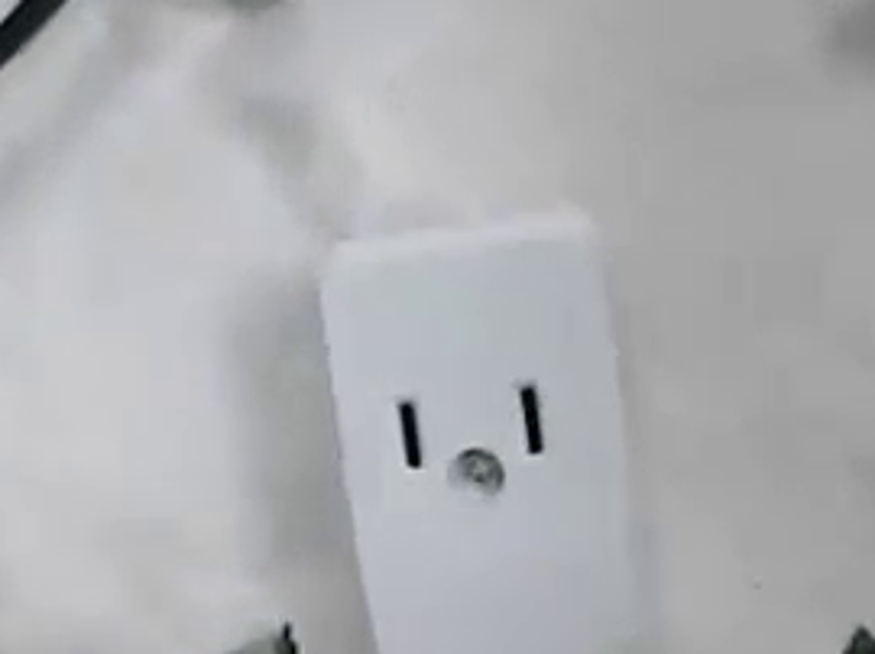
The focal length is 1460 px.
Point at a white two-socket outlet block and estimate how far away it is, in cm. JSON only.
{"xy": [465, 335], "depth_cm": 14.5}
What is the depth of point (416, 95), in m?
0.164
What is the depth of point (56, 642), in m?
0.176
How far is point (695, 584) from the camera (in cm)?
16.1
